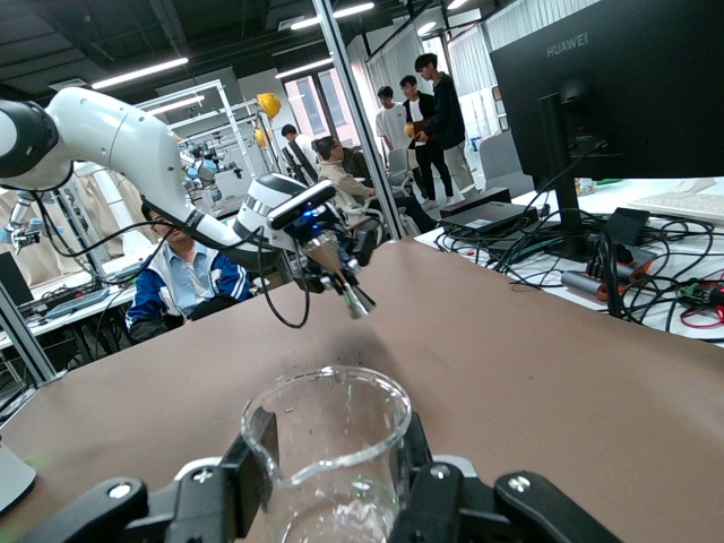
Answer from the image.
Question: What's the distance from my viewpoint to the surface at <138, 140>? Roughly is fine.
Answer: 67 centimetres

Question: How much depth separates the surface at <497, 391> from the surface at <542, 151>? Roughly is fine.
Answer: 44 centimetres

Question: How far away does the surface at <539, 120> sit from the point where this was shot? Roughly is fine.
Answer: 98 centimetres

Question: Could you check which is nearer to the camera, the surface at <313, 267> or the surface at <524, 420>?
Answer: the surface at <524, 420>

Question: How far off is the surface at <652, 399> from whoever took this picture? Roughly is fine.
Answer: 47 centimetres

